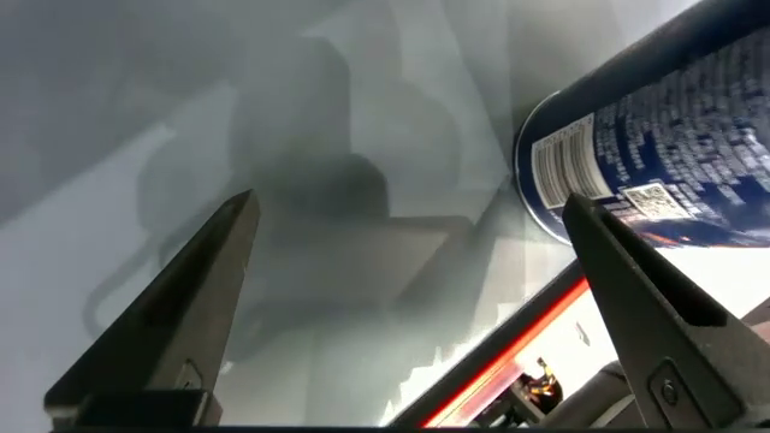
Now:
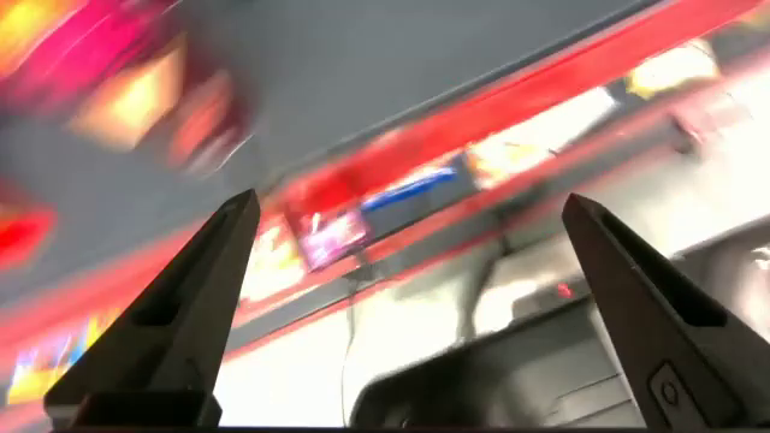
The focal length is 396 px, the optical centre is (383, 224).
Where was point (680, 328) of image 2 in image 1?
on the gripper
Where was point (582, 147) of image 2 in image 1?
hidden
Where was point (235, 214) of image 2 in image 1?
on the gripper
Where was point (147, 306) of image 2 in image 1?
on the gripper
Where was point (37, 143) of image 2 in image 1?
out of view
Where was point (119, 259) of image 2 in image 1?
out of view
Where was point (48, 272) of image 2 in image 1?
out of view
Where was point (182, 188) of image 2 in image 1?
out of view
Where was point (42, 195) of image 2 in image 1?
out of view
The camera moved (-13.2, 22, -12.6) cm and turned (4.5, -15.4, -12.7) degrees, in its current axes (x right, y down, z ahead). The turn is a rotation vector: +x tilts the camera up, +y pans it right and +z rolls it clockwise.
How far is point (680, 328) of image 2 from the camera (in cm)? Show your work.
Same point in image 1: it moves with the camera, so can't triangulate
Depth by eye: about 7.8 cm
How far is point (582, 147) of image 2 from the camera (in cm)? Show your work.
Same point in image 1: hidden, so can't triangulate
Depth by eye: about 69.1 cm
